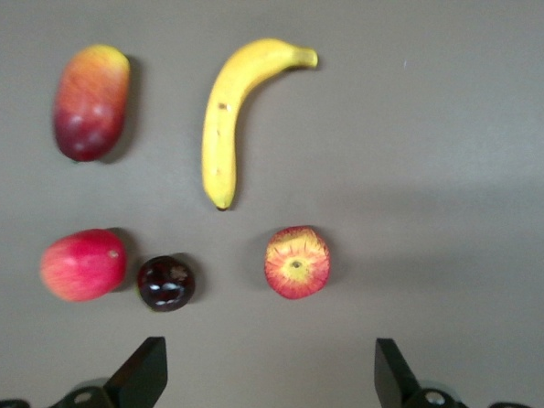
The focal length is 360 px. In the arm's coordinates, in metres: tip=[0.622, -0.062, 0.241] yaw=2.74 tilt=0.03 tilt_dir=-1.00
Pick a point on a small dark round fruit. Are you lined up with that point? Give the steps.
Small dark round fruit: pixel (166, 284)
Going straight down, the gripper lands at: (287, 274)
Gap right in the image ≈ -0.124 m
Gap up in the image ≈ -0.012 m
Image right, in the arm's axes = (cos(yaw), sin(yaw)) = (cos(2.74), sin(2.74)) = (-0.920, 0.391)
Image up, in the arm's axes = (-sin(yaw), cos(yaw)) = (-0.391, -0.920)
Move = gap right · image right + gap up · image up = -0.124 · (-0.920, 0.391) + (-0.012) · (-0.391, -0.920) = (0.119, -0.037) m
Goal = tip + move = (0.622, -0.062) + (0.119, -0.037) = (0.741, -0.099) m
Length of the move = √(0.119² + (-0.037)²) = 0.125 m
Lined up (within 0.02 m)? 0.125 ≥ 0.02, so no
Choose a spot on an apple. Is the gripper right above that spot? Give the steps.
Apple: pixel (296, 253)
Going straight down, the gripper lands at: (287, 274)
Gap right in the image ≈ 0.010 m
Gap up in the image ≈ 0.020 m
Image right, in the arm's axes = (cos(yaw), sin(yaw)) = (cos(2.74), sin(2.74)) = (-0.920, 0.391)
Image up, in the arm's axes = (-sin(yaw), cos(yaw)) = (-0.391, -0.920)
Move = gap right · image right + gap up · image up = 0.010 · (-0.920, 0.391) + 0.020 · (-0.391, -0.920) = (-0.017, -0.014) m
Goal = tip + move = (0.622, -0.062) + (-0.017, -0.014) = (0.605, -0.076) m
Length of the move = √((-0.017)² + (-0.014)²) = 0.022 m
Lined up (within 0.02 m)? 0.022 ≥ 0.02, so no
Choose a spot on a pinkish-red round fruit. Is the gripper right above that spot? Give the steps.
Pinkish-red round fruit: pixel (83, 265)
Going straight down, the gripper lands at: (287, 274)
Gap right in the image ≈ -0.201 m
Gap up in the image ≈ 0.011 m
Image right, in the arm's axes = (cos(yaw), sin(yaw)) = (cos(2.74), sin(2.74)) = (-0.920, 0.391)
Image up, in the arm's axes = (-sin(yaw), cos(yaw)) = (-0.391, -0.920)
Move = gap right · image right + gap up · image up = -0.201 · (-0.920, 0.391) + 0.011 · (-0.391, -0.920) = (0.181, -0.089) m
Goal = tip + move = (0.622, -0.062) + (0.181, -0.089) = (0.803, -0.151) m
Length of the move = √(0.181² + (-0.089)²) = 0.202 m
Lined up (within 0.02 m)? 0.202 ≥ 0.02, so no
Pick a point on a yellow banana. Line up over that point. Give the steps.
Yellow banana: pixel (260, 59)
Going straight down, the gripper lands at: (287, 274)
Gap right in the image ≈ -0.023 m
Gap up in the image ≈ 0.212 m
Image right, in the arm's axes = (cos(yaw), sin(yaw)) = (cos(2.74), sin(2.74)) = (-0.920, 0.391)
Image up, in the arm's axes = (-sin(yaw), cos(yaw)) = (-0.391, -0.920)
Move = gap right · image right + gap up · image up = -0.023 · (-0.920, 0.391) + 0.212 · (-0.391, -0.920) = (-0.062, -0.204) m
Goal = tip + move = (0.622, -0.062) + (-0.062, -0.204) = (0.560, -0.266) m
Length of the move = √((-0.062)² + (-0.204)²) = 0.213 m
Already lined up (within 0.02 m)? 0.213 ≥ 0.02, so no
